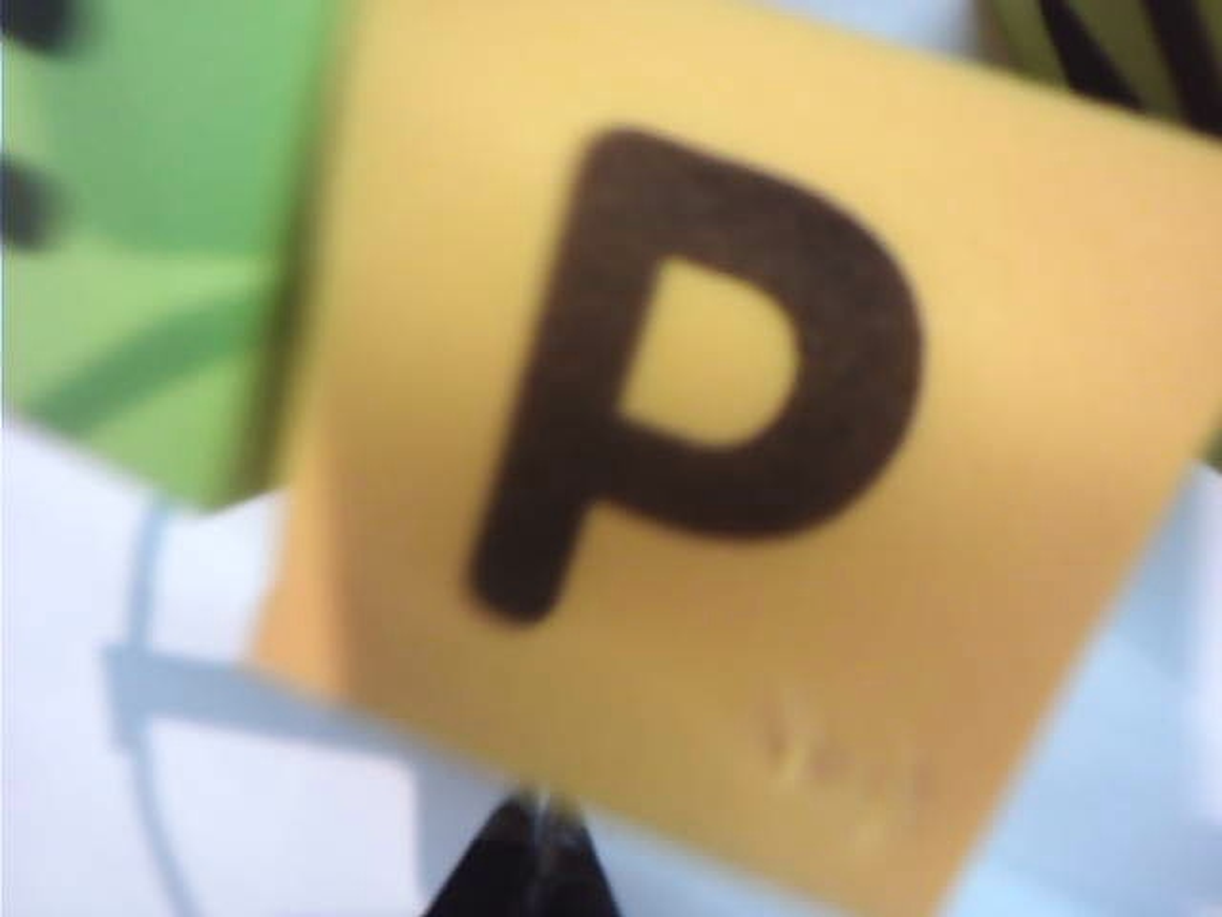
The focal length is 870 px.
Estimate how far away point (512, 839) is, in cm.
8.4
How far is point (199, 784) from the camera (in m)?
0.130
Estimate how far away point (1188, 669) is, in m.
0.094
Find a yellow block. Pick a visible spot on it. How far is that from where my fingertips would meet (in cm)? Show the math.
Where the fingertips would meet: at (540, 794), depth ≈ 9.6 cm
Yellow block: at (766, 383), depth ≈ 4.7 cm
Ahead = object depth - fingertip depth = 4.7 - 9.6 = -4.9 cm
Right of the fingertips ≈ 1.7 cm
Down from the fingertips ≈ -4.1 cm
Straight-line distance = √(ahead² + right² + down²) = √((-4.9)² + 1.7² + (-4.1)²) = 6.6 cm
